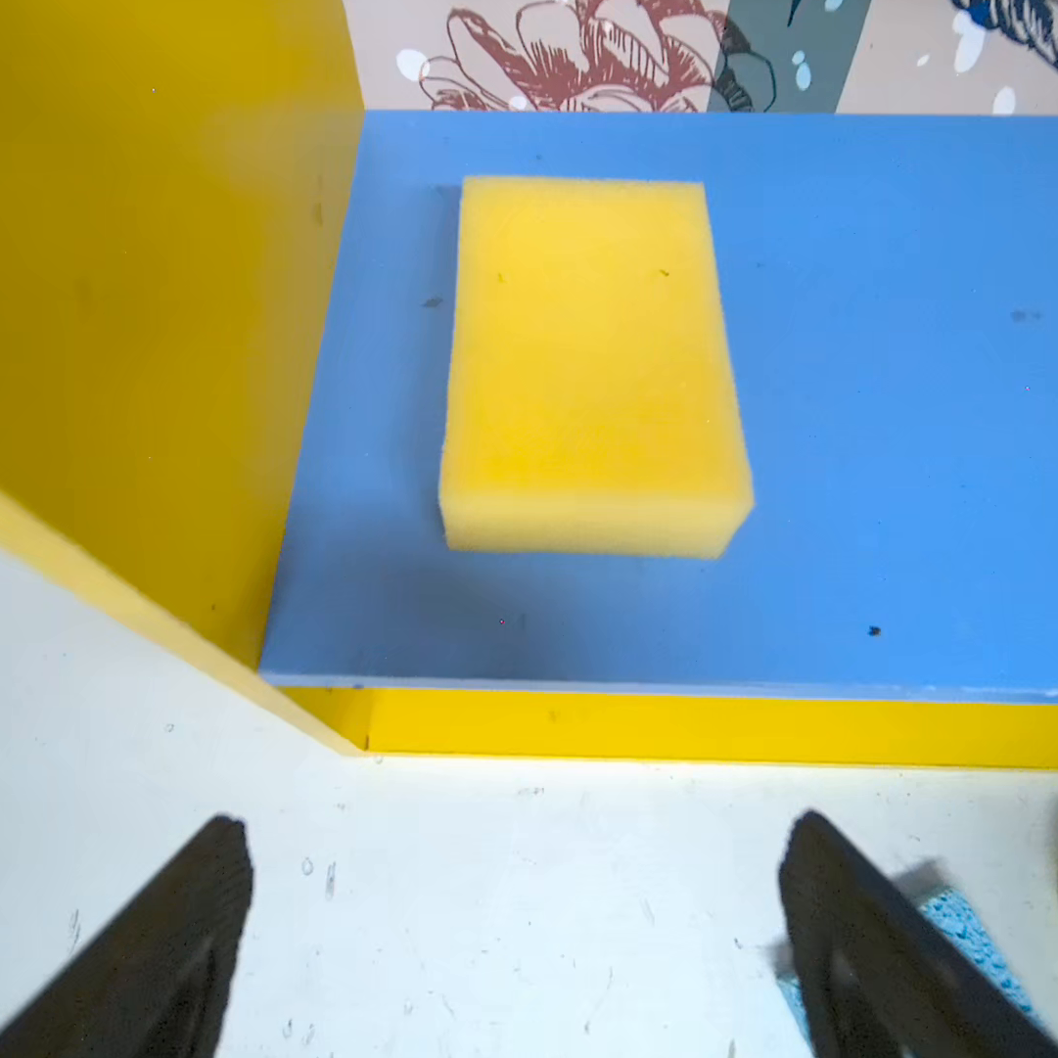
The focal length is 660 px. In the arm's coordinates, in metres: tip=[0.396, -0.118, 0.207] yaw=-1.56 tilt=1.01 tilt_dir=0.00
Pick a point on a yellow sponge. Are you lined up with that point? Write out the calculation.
Yellow sponge: at (589, 371)
Going straight down, the gripper lands at: (505, 872)
Offset right in the picture ≈ 0.020 m
Offset up in the picture ≈ 0.098 m
Picture right, in the arm's axes = (cos(yaw), sin(yaw)) = (cos(-1.56), sin(-1.56)) = (0.011, -1.000)
Picture up, in the arm's axes = (-sin(yaw), cos(yaw)) = (1.000, 0.011)
Move = offset right · picture right + offset up · picture up = 0.020 · (0.011, -1.000) + 0.098 · (1.000, 0.011) = (0.098, -0.019) m
Target = tip + move = (0.396, -0.118) + (0.098, -0.019) = (0.494, -0.137) m
Length of the move = √(0.098² + (-0.019)²) = 0.100 m
Lined up (within 0.02 m)? 0.100 ≥ 0.02, so no
